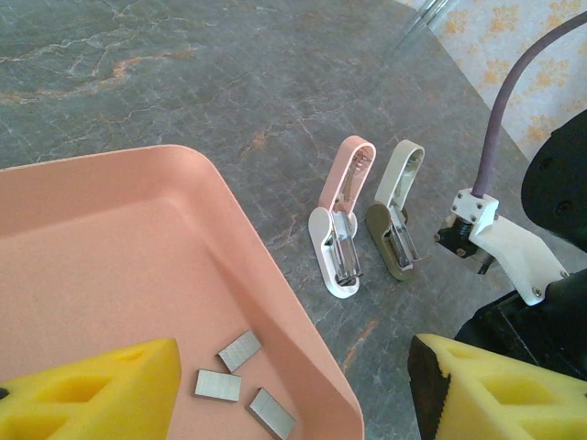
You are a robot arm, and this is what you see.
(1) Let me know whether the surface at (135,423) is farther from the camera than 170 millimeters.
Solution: No
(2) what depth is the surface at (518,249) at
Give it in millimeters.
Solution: 212 millimeters
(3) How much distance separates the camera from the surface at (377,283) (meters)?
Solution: 0.286 meters
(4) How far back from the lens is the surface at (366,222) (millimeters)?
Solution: 315 millimeters
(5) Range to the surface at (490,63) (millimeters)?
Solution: 709 millimeters
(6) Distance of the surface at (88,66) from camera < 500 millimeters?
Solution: Yes
